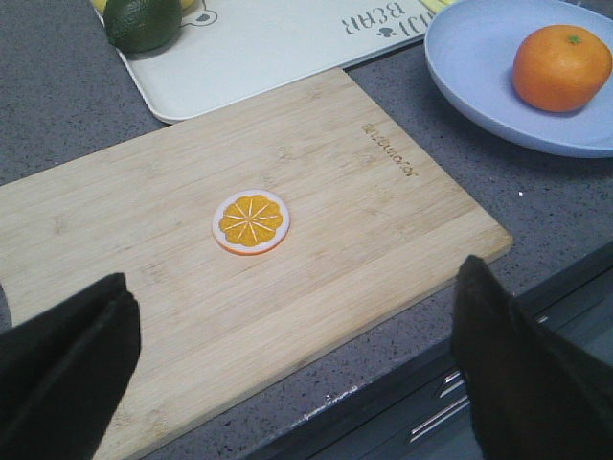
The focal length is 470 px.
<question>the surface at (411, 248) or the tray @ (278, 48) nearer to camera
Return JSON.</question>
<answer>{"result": "surface at (411, 248)"}</answer>
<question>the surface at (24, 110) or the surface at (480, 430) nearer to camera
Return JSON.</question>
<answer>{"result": "surface at (480, 430)"}</answer>
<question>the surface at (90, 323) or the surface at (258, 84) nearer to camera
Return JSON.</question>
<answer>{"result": "surface at (90, 323)"}</answer>
